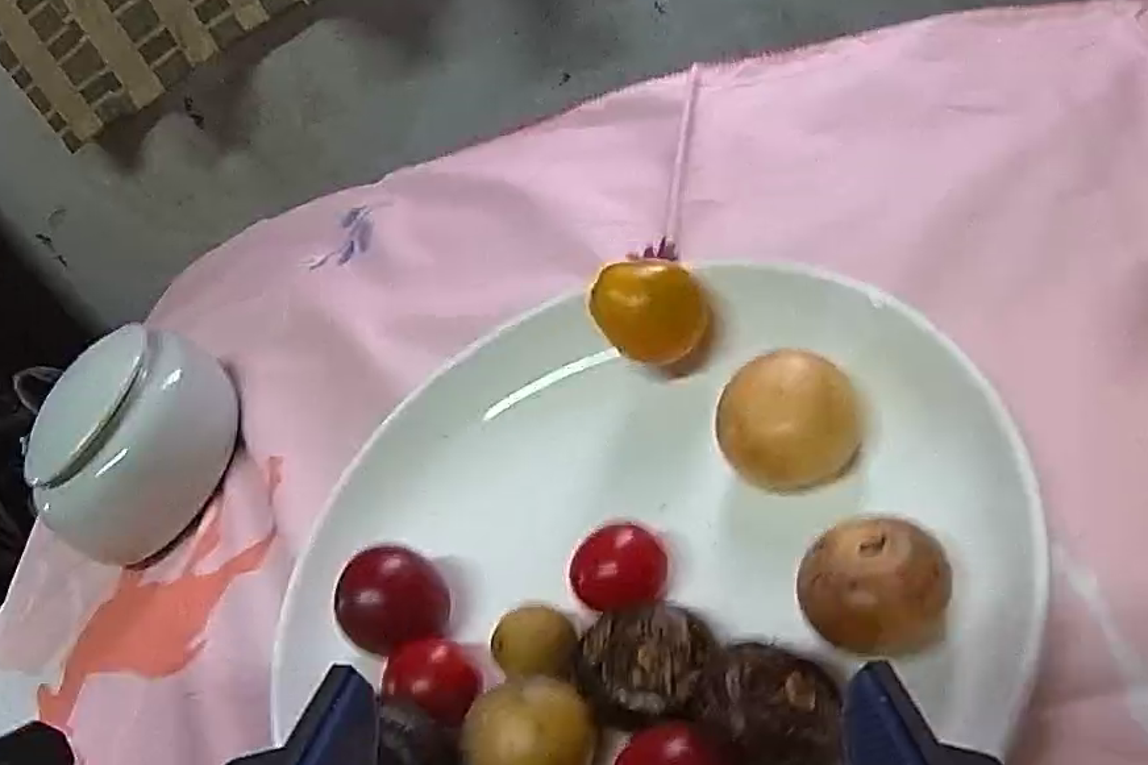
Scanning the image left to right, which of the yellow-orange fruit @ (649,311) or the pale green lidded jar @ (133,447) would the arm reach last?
The yellow-orange fruit.
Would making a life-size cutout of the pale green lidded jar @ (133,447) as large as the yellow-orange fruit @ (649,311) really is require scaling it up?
No.
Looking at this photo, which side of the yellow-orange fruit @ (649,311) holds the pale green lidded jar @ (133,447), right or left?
Left.
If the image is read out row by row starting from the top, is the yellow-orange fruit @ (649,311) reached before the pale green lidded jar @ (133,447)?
Yes.
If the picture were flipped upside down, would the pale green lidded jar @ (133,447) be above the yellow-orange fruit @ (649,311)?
Yes.
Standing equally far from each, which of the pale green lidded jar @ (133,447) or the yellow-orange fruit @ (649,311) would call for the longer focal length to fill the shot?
The yellow-orange fruit.
